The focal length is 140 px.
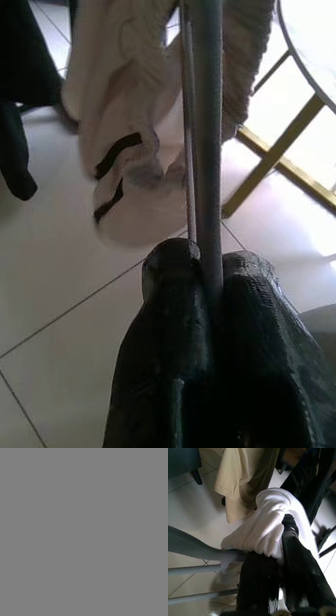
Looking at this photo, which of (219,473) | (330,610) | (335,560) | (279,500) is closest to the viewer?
(330,610)

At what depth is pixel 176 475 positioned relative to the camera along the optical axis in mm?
869

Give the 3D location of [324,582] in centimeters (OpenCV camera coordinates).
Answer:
(3.4, 2.3, 6.3)

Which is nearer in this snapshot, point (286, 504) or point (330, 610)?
point (330, 610)

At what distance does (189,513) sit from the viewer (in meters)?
0.903

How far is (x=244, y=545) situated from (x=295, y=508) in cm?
5.2

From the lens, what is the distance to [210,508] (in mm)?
937

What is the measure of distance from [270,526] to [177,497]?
3.355 feet

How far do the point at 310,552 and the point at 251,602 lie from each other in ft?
0.113

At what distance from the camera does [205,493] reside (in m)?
0.983

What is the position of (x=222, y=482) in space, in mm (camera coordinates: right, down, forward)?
(-104, -172, 499)

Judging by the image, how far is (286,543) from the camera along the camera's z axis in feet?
0.206

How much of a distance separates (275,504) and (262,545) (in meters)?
0.034

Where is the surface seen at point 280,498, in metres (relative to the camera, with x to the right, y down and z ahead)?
(0.019, -0.023, 0.094)

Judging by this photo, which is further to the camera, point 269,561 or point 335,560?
point 335,560

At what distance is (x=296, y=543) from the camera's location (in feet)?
0.206

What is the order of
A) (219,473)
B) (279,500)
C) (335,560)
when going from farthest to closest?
(335,560) → (219,473) → (279,500)

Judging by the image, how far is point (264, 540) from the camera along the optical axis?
6.5cm

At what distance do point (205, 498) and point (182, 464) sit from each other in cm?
22.9

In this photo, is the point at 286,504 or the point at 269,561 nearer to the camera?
the point at 269,561

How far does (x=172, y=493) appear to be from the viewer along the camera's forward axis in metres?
0.950

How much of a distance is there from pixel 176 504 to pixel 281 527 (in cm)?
99.7

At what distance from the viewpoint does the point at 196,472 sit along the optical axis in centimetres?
97.1
